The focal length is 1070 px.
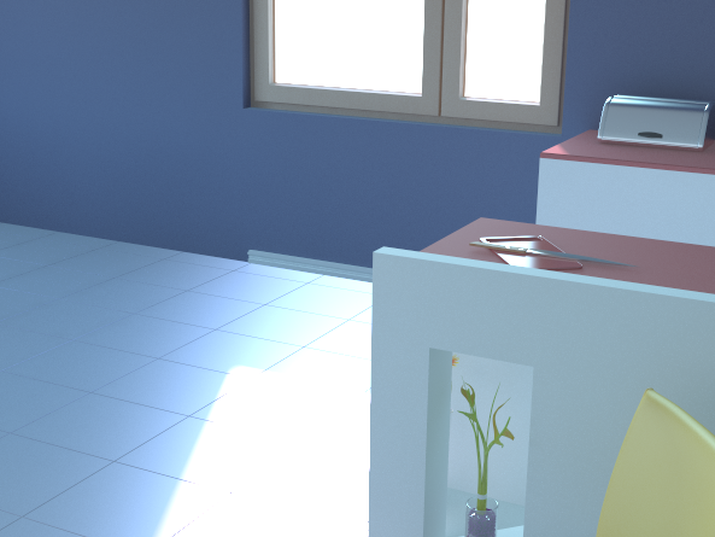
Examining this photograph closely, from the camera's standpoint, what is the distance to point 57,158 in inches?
212

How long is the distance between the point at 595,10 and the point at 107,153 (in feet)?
8.13

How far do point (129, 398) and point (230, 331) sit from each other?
2.31 ft

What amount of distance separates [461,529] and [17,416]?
5.08 feet

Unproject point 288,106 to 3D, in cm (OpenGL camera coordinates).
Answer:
(-31, 72, -476)

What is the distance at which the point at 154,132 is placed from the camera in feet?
16.6

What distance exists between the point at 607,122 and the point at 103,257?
248 cm

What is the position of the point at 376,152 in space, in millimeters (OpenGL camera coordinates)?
(82, 493, -4547)

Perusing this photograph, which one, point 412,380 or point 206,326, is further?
point 206,326

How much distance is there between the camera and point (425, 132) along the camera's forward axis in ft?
14.5

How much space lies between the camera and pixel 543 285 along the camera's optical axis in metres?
1.98

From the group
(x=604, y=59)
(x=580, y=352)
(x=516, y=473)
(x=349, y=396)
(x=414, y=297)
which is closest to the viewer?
(x=580, y=352)

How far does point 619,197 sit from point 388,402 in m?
1.61

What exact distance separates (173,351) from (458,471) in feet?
5.15

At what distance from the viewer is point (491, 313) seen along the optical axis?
6.70ft

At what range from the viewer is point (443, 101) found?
4398mm

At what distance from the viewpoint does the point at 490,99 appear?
4315 millimetres

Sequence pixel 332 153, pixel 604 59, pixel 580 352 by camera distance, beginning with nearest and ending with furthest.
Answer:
1. pixel 580 352
2. pixel 604 59
3. pixel 332 153

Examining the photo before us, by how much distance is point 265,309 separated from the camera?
4321mm

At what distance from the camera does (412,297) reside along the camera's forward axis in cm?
211

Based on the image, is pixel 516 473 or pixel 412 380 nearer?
pixel 412 380

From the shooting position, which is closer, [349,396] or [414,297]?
[414,297]

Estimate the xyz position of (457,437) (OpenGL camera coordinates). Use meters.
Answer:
(0.24, -0.40, -2.56)
